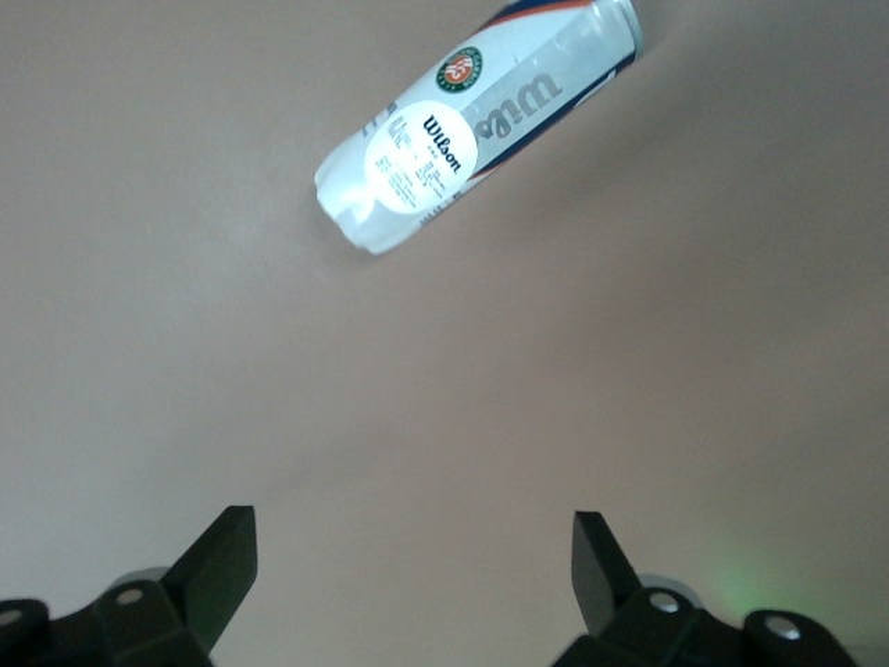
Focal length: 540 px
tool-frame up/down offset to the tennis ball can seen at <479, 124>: up by 17 centimetres
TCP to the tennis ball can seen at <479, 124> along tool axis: 16 centimetres
